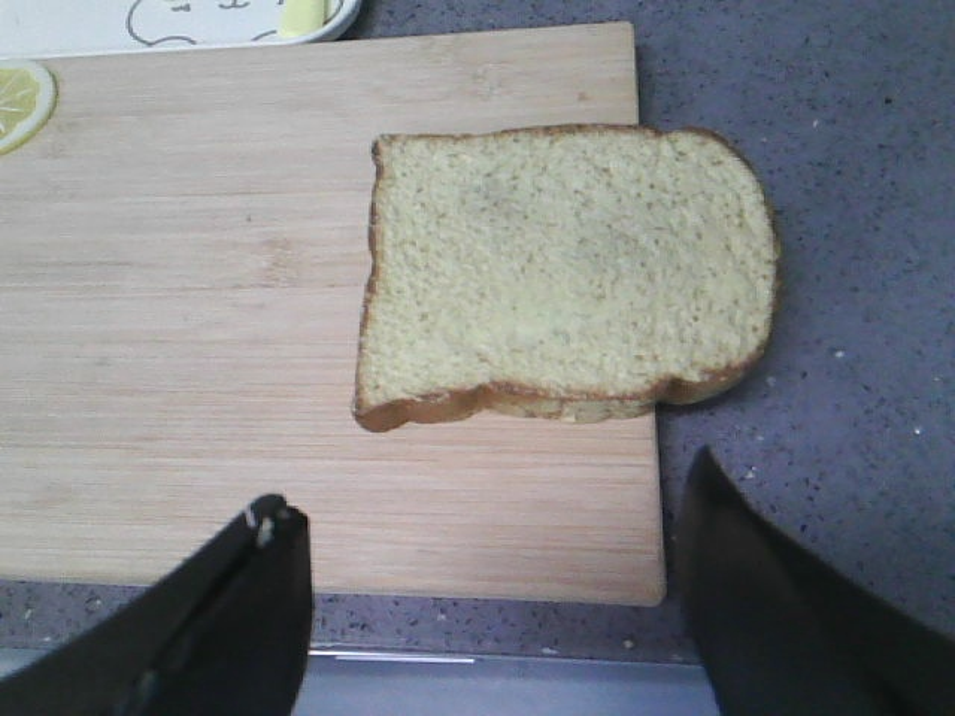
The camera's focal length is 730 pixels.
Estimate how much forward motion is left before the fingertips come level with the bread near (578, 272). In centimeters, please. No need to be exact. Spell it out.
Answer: Fifteen centimetres
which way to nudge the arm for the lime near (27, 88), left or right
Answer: Left
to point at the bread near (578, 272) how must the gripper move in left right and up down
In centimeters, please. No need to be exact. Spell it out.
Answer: Right three centimetres / up zero centimetres
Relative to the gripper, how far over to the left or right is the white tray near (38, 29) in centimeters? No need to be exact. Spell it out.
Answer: Left twenty-four centimetres
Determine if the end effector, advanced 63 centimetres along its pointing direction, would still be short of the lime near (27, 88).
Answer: No
